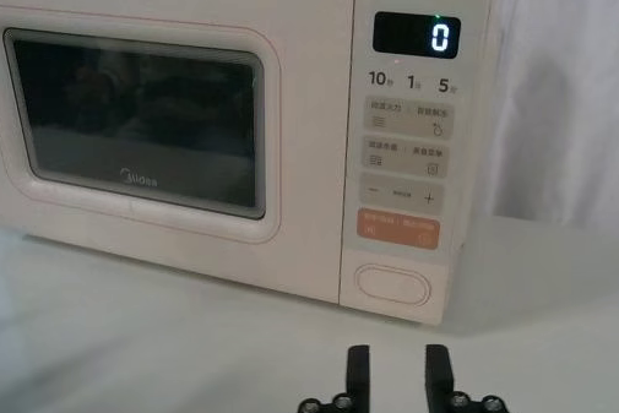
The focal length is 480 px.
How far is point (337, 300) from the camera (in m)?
0.38
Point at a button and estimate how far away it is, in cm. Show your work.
Position in the image: (394, 283)
Endpoints: (354, 278), (431, 291)
Size in the image = sqrt((431 - 354)^2 + (291 - 278)^2) = 78 px
Actual size: about 5.8 cm
Depth = focal length * actual size / size in the image = 480 * 5.8 / 78 = 35.7 cm
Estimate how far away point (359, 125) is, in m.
0.32
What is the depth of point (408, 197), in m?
0.33
